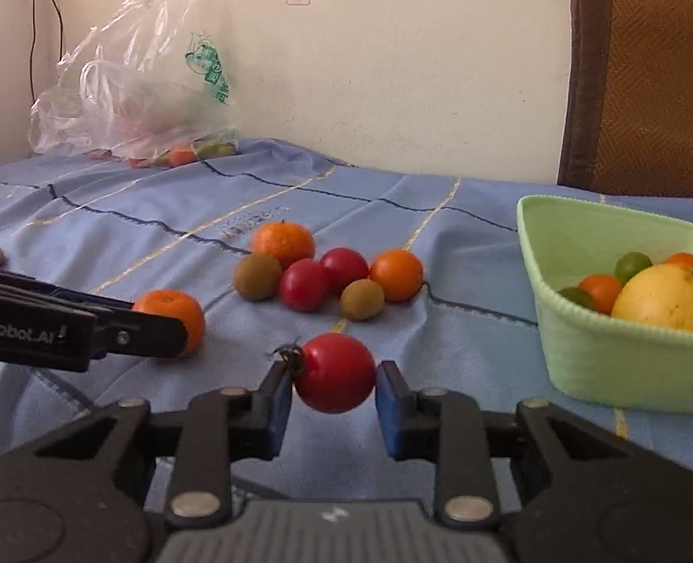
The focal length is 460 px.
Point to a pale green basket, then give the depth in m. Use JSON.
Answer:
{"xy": [653, 379], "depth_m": 0.171}

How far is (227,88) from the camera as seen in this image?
0.59 m

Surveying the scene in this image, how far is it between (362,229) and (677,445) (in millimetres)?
285

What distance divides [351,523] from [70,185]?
53.5 centimetres

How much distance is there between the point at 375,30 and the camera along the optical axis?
479 mm

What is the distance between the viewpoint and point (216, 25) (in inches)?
21.80

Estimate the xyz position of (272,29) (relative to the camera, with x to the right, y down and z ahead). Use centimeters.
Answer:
(-9.4, -32.5, 52.8)

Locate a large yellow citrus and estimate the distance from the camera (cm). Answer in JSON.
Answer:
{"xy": [668, 299], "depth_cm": 18.0}

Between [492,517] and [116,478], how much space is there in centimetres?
5.6

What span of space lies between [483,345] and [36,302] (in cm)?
20.9

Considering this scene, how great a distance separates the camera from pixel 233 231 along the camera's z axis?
362 mm

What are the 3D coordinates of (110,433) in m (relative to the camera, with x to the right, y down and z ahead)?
(-0.042, 0.028, 0.073)

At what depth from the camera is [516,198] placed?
45.0 cm

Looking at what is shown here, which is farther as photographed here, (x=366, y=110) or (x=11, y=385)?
(x=366, y=110)

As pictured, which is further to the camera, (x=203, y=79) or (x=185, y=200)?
(x=203, y=79)

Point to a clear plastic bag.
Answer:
(137, 88)

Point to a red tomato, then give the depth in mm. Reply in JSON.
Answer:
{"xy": [335, 369], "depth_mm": 136}

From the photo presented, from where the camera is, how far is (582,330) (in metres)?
0.17

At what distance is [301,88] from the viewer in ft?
1.81

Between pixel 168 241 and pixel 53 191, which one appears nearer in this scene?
pixel 168 241

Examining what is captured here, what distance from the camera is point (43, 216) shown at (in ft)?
1.26
